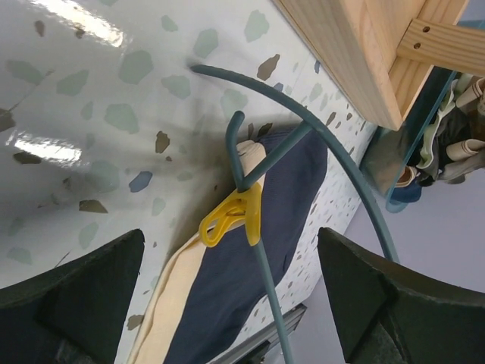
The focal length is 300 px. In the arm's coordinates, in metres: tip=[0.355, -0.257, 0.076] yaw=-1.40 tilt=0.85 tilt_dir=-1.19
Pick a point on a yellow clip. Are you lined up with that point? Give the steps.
Yellow clip: at (241, 206)
Spot straight below the gripper: (153, 178)
Error right in the picture: about 0.024 m
Error up in the picture: about -0.008 m
Picture right, in the arm's axes = (cos(yaw), sin(yaw)) = (cos(-1.40), sin(-1.40)) = (0.170, -0.985)
Picture up, in the arm's axes = (-sin(yaw), cos(yaw)) = (0.985, 0.170)
Move = error right * picture right + error up * picture up = 0.024 * (0.170, -0.985) + (-0.008) * (0.985, 0.170) = (-0.004, -0.025) m
Target = tip + move = (0.355, -0.257) + (-0.004, -0.025) = (0.351, -0.282) m
Length of the move = sqrt((-0.004)^2 + (-0.025)^2) = 0.025 m
Lined up (within 0.02 m)? 0.025 >= 0.02, so no
